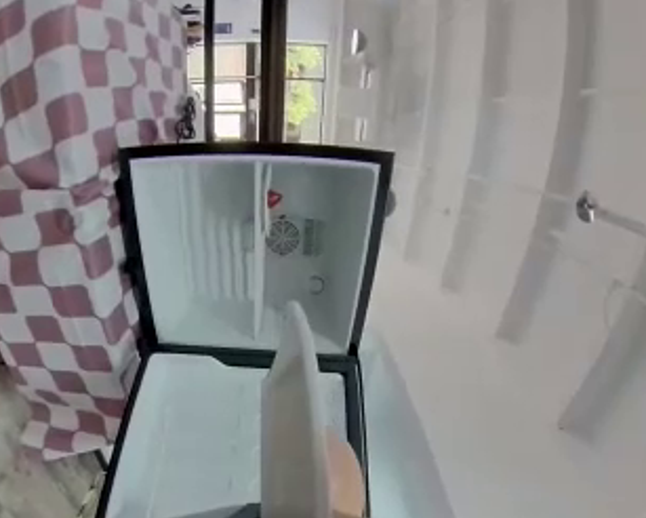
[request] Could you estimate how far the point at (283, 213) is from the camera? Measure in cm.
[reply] 76.2 centimetres
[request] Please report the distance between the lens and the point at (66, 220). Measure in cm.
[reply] 42.4 centimetres
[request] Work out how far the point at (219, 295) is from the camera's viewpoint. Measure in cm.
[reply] 80.9 centimetres
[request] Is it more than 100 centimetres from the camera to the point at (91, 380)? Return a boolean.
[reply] False
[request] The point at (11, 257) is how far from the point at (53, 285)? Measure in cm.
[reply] 10.4 centimetres
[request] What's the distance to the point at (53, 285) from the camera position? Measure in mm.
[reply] 447 millimetres
